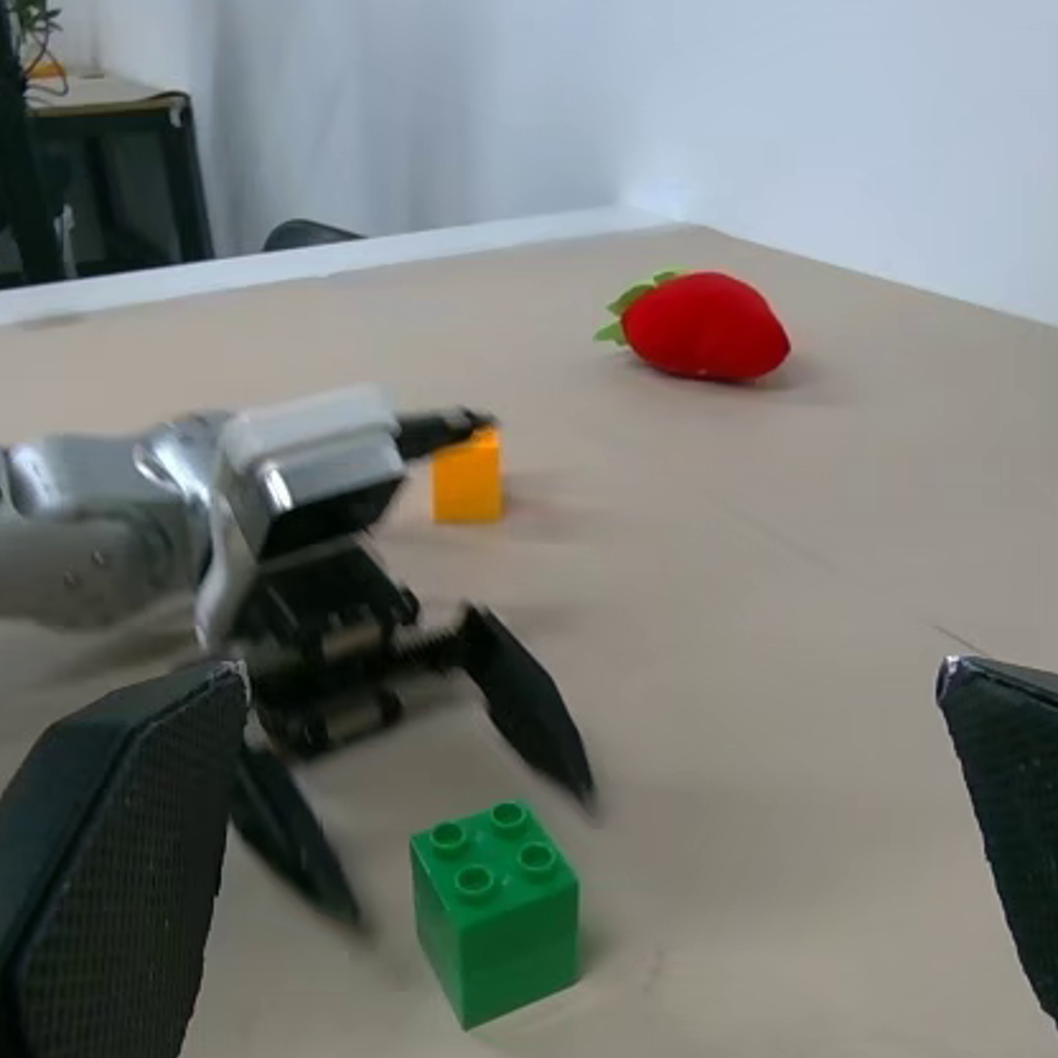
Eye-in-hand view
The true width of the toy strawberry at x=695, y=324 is 61 millimeters.
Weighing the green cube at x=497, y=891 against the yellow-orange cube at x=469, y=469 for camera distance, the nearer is the green cube.
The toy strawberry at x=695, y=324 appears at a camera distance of 573 millimeters.
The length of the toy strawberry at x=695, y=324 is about 98 millimeters.
